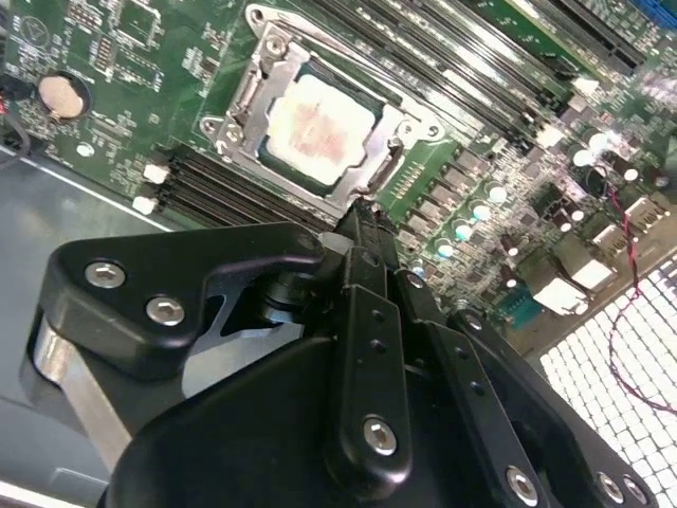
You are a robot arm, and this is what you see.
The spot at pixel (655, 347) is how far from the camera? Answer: 7.0 inches
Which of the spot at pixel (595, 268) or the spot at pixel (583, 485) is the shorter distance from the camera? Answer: the spot at pixel (583, 485)
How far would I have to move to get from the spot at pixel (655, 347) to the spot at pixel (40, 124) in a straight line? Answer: 12.1 inches
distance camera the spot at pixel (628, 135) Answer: 7.7 inches
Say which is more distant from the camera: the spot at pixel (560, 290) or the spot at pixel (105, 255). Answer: the spot at pixel (560, 290)
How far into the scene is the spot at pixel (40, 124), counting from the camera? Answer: 8.3 inches
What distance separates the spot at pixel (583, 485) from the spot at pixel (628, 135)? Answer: 7.1 inches
